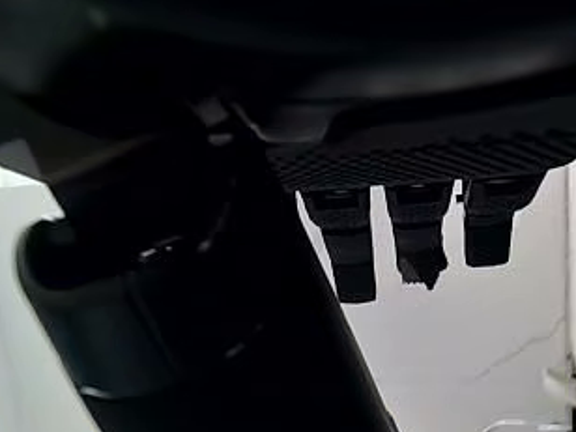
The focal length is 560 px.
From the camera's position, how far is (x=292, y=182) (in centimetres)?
9.3

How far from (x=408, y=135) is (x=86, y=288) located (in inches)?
1.52

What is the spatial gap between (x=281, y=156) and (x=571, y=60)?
0.03 meters

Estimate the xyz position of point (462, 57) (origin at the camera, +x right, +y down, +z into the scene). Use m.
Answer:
(0.016, -0.014, 0.053)

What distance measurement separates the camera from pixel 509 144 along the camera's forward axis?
0.07 meters

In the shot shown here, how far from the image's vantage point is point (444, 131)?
0.207 feet

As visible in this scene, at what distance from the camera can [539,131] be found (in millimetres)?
64

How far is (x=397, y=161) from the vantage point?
0.266 feet

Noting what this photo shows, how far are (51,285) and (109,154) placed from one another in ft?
0.05

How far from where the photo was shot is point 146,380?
0.208 ft

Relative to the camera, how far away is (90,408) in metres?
0.07

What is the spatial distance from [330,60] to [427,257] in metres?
0.14

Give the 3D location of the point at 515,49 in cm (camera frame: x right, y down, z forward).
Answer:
(2.0, -1.4, 5.2)

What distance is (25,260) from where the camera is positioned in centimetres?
6.4

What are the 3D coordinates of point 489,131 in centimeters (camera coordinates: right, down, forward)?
(2.2, -0.9, 6.3)

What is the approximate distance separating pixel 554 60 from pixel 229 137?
3.2 cm

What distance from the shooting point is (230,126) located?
0.208 ft
